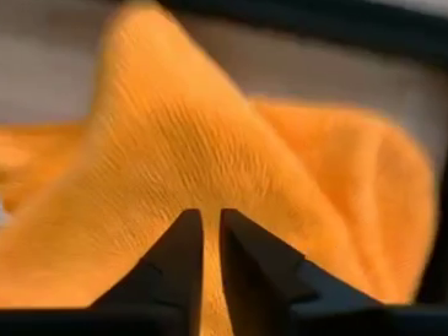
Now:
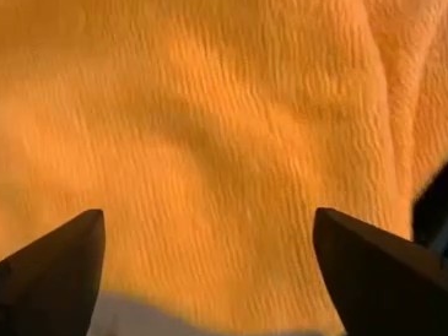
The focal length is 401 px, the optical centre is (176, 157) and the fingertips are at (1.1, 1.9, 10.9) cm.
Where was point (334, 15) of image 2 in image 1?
[284, 190]
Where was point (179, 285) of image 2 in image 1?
out of view
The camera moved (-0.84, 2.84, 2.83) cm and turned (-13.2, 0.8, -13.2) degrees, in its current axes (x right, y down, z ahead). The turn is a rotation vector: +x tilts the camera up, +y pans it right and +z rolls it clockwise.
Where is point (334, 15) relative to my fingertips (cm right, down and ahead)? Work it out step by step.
In image 1: (284, 190)
Lens distortion: small
Corrected for the turn = (284, 190) rotated by (13.2, -0.8, 13.2) degrees = (278, 121)
Shift in y = 121 - 15 = 106 px
Pixels from centre = 121 - 157 = -36 px
Depth = (focal length * move down - pixels from centre * move ahead) / shift = (401 * 2.84 - (-36) * 2.83) / 106 = (1138.84 - (-101.88)) / 106 = 1240.72 / 106 = 11.7 cm
Right of the camera = (x - centre x) * depth / focal length = (334 - 176) * 11.7 / 401 = 4.6 cm
Down from the camera = (y - centre y) * depth / focal length = (15 - 157) * 11.7 / 401 = -4.1 cm
Offset = (right, down, depth) - fingertips = (4.6, -4.1, 11.7) - (1.1, 1.9, 10.9) = (3.5, -6.0, 0.8) cm
Would closing now pinch that exact spot? no
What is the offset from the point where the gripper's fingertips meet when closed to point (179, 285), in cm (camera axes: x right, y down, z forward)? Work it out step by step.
In image 1: out of view, so can't triangulate
Depth by eye ≈ 15.2 cm
Right of the camera = (x - centre x) * depth / focal length = (179 - 176) * 15.2 / 401 = 0.1 cm
Down from the camera = (y - centre y) * depth / focal length = (285 - 157) * 15.2 / 401 = 4.9 cm
Offset = (right, down, depth) - fingertips = (0.1, 4.9, 15.2) - (1.1, 1.9, 10.9) = (-1.0, 3.0, 4.3) cm
Would closing now pinch that exact spot? no
